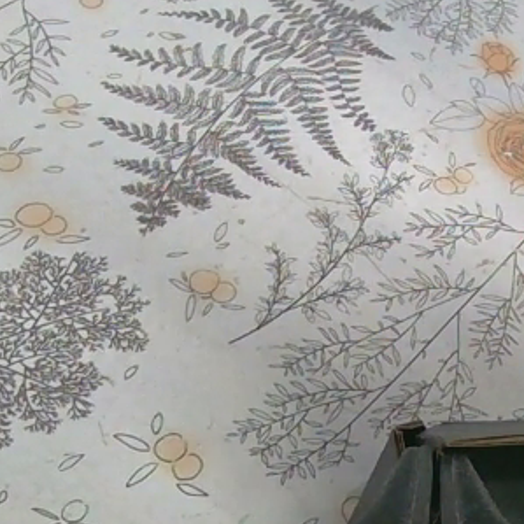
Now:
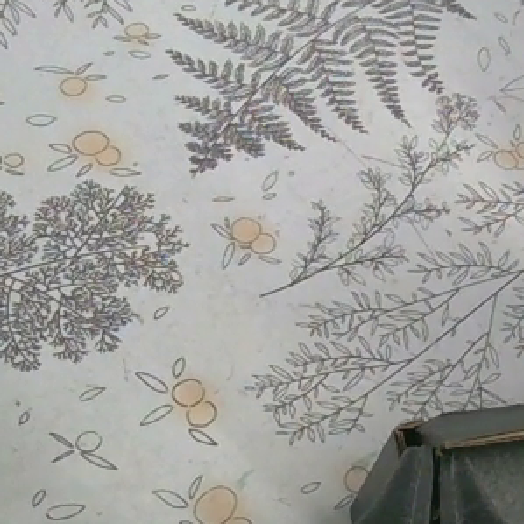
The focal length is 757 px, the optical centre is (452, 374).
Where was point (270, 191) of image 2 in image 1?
[223, 241]
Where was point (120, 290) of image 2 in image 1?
[85, 355]
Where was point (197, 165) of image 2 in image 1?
[145, 224]
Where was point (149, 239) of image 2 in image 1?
[108, 301]
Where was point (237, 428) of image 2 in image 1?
[226, 476]
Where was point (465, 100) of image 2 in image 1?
[397, 135]
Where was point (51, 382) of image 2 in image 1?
[27, 457]
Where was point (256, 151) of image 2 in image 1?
[203, 204]
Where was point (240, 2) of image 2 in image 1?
[165, 66]
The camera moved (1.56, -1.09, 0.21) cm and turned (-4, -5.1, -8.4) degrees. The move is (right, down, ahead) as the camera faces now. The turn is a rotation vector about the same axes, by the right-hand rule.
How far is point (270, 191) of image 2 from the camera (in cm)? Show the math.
Same point in image 1: (223, 241)
Lens distortion: small
Without the rotation = (223, 241) rotated by (4, 5.1, 8.4) degrees = (317, 162)
Shift in x = 317 - 270 = 47 px
Pixels from centre = 317 - 452 = -135 px
Depth = (focal length * move right - pixels from centre * move ahead) / shift = (757 * 1.56 - (-135) * 0.21) / 47 = (1180.92 - (-28.35)) / 47 = 1209.27 / 47 = 25.7 cm
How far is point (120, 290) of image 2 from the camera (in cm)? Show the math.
Same point in image 1: (85, 355)
Lens distortion: small
Without the rotation = (85, 355) rotated by (4, 5.1, 8.4) degrees = (173, 257)
Shift in x = 173 - 120 = 53 px
Pixels from centre = 173 - 452 = -279 px
Depth = (focal length * move right - pixels from centre * move ahead) / shift = (757 * 1.56 - (-279) * 0.21) / 53 = (1180.92 - (-58.59)) / 53 = 1239.51 / 53 = 23.4 cm
